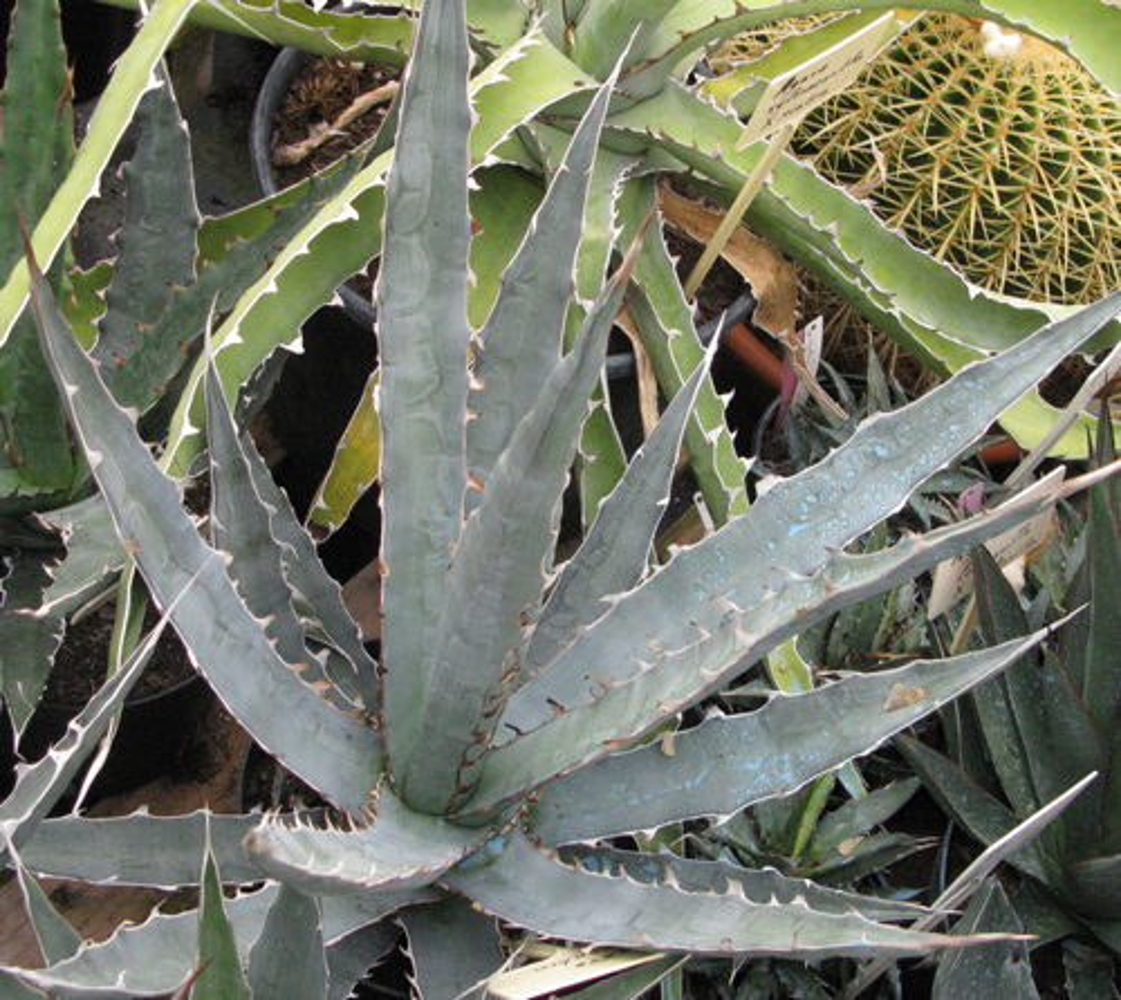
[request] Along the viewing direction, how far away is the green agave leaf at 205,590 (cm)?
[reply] 61.8 centimetres
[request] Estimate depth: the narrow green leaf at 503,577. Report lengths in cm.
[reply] 57.1 centimetres
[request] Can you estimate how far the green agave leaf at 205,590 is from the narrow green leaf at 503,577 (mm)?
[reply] 126 millimetres
